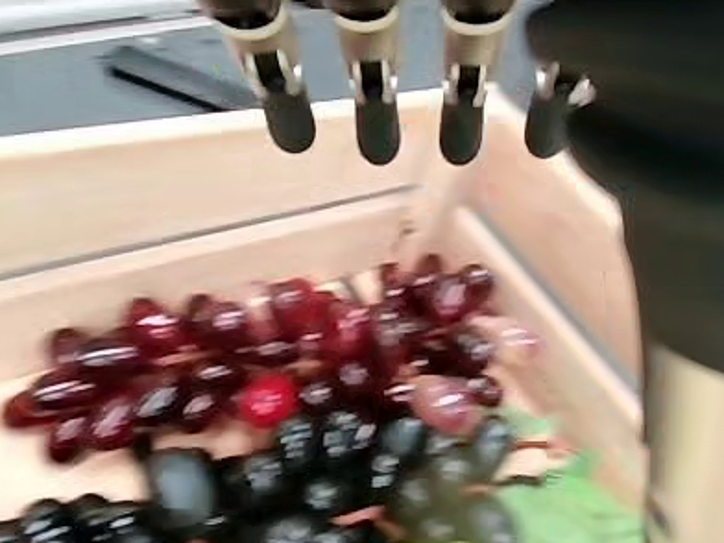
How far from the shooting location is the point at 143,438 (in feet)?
0.852

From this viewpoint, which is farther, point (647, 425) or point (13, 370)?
point (13, 370)

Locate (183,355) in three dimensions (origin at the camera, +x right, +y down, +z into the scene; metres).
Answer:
(-0.078, 0.038, 0.268)

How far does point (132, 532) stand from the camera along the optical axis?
0.679 feet

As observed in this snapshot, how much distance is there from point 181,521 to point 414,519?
8.3 centimetres

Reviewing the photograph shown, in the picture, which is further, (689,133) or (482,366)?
(482,366)

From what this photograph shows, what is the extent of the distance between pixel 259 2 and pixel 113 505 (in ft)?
0.600

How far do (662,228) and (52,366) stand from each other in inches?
10.56

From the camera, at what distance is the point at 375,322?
0.281m

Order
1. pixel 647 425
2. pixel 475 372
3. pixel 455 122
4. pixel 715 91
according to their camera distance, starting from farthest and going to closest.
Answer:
pixel 475 372 → pixel 455 122 → pixel 647 425 → pixel 715 91

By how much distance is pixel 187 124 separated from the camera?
0.809 ft

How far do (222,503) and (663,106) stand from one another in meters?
0.207

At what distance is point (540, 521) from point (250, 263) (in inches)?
7.00

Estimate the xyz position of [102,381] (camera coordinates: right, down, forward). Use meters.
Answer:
(-0.108, 0.048, 0.260)

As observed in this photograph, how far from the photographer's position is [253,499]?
8.51 inches

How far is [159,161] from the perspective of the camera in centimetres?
24.6

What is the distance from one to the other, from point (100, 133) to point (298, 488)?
15.0 centimetres

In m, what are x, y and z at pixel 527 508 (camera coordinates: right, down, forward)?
(0.065, 0.095, 0.216)

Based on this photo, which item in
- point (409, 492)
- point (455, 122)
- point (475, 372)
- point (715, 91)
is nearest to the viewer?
point (715, 91)

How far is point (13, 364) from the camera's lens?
265 mm

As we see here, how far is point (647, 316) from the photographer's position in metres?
0.066

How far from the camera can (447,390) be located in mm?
246

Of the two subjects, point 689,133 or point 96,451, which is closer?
point 689,133
